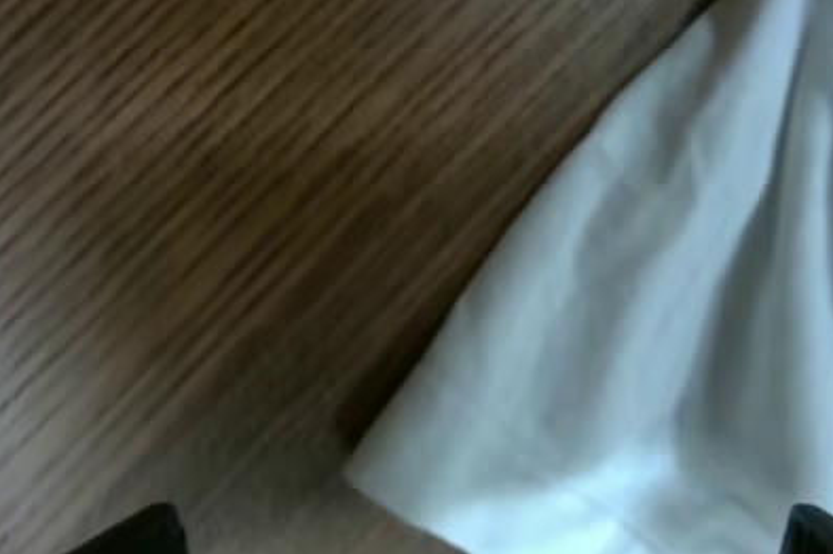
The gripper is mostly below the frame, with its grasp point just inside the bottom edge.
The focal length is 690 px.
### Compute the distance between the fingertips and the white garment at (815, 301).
107 mm

